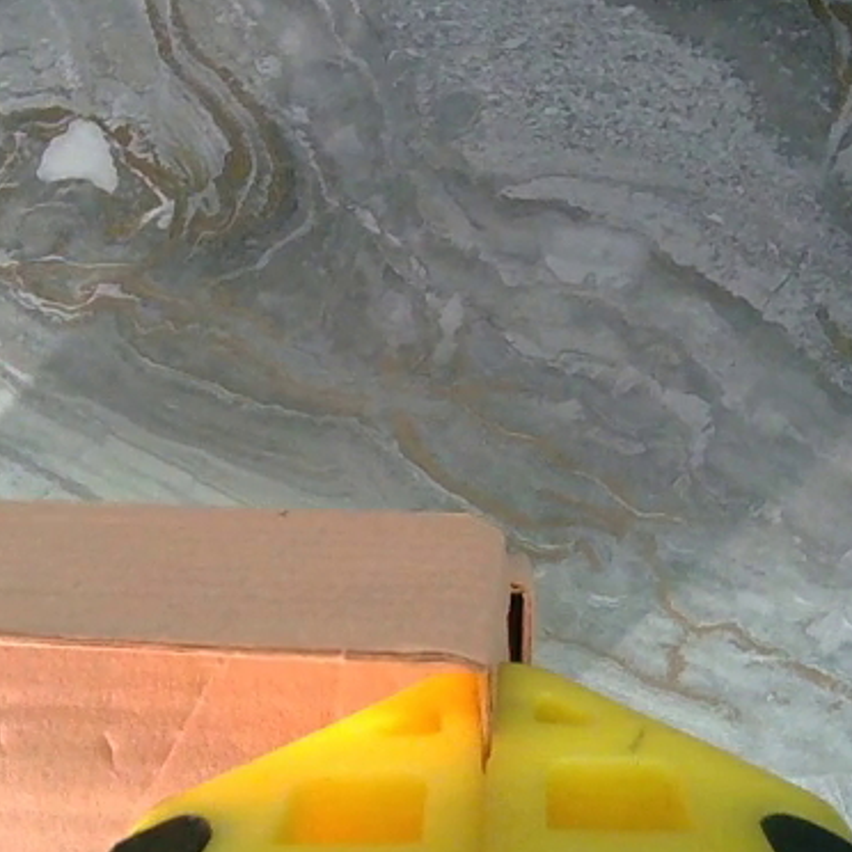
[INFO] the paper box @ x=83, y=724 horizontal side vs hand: left
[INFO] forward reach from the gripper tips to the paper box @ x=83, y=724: 10 mm
